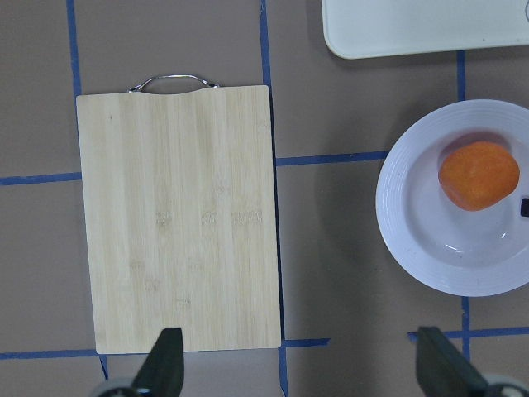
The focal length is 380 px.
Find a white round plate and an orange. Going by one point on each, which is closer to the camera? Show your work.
White round plate: at (464, 252), depth ≈ 48.3 cm
Orange: at (480, 173), depth ≈ 42.8 cm
Depths: 42.8 < 48.3
Closer to the camera: orange
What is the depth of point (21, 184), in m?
0.495
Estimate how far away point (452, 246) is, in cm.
48.3
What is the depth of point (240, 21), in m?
0.473
